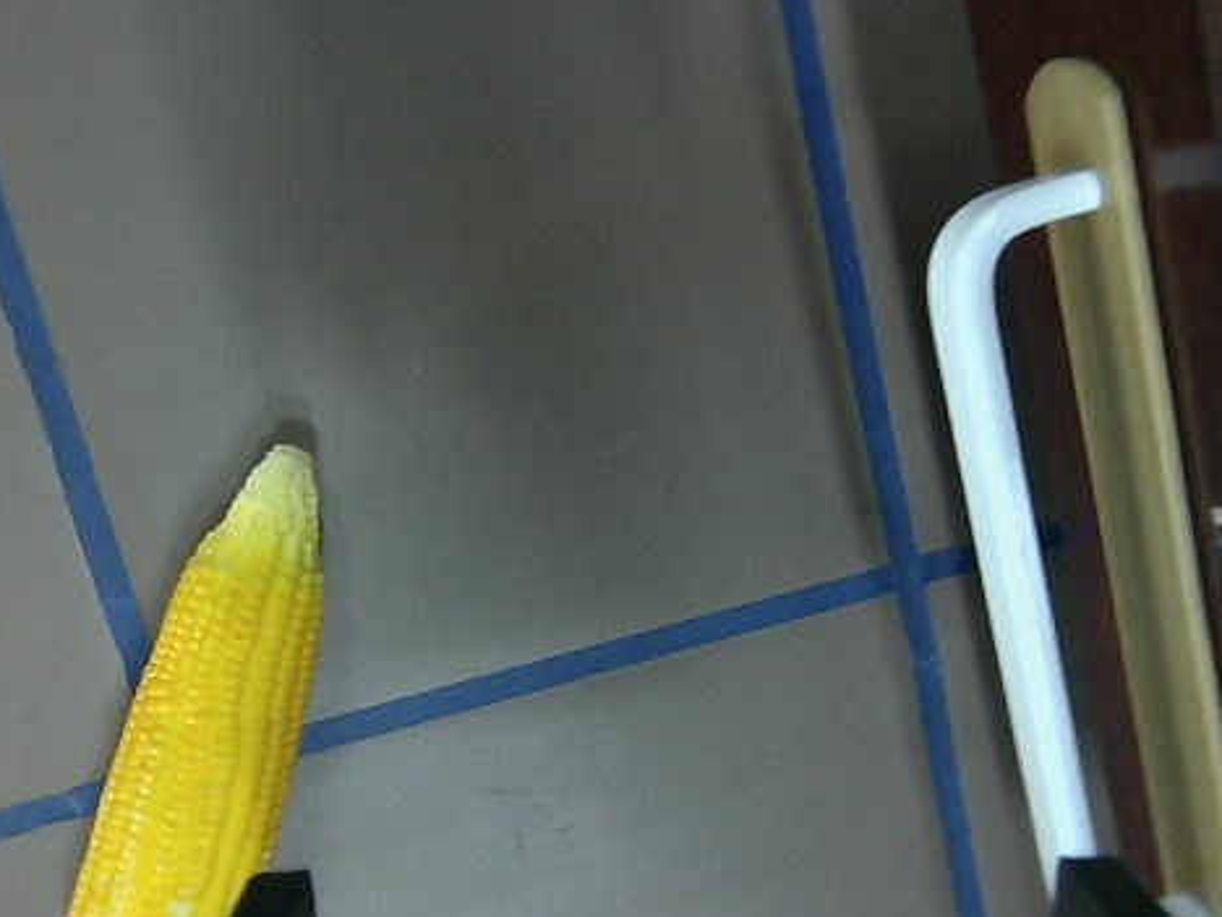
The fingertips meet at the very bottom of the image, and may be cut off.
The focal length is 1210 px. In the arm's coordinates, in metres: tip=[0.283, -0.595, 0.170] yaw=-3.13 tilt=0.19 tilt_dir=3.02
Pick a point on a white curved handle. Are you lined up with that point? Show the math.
White curved handle: at (988, 223)
Going straight down, the gripper lands at: (505, 573)
Gap right in the image ≈ 0.097 m
Gap up in the image ≈ 0.092 m
Image right, in the arm's axes = (cos(yaw), sin(yaw)) = (cos(-3.13), sin(-3.13)) = (-1.000, -0.012)
Image up, in the arm's axes = (-sin(yaw), cos(yaw)) = (0.012, -1.000)
Move = gap right × image right + gap up × image up = 0.097 × (-1.000, -0.012) + 0.092 × (0.012, -1.000) = (-0.096, -0.093) m
Goal = tip + move = (0.283, -0.595) + (-0.096, -0.093) = (0.187, -0.688) m
Length of the move = √((-0.096)² + (-0.093)²) = 0.134 m
Lined up (within 0.02 m)? 0.134 ≥ 0.02, so no
